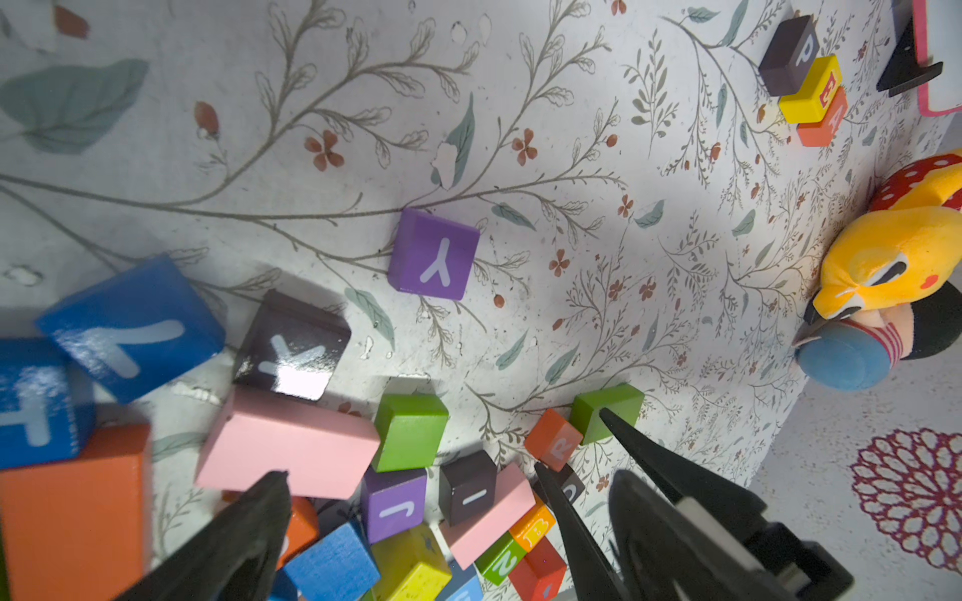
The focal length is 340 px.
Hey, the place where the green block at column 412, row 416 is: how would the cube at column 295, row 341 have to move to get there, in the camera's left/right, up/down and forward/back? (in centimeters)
3.5 cm to the right, 3.5 cm down and 3.4 cm forward.

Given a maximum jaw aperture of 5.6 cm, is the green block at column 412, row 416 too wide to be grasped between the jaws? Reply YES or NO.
NO.

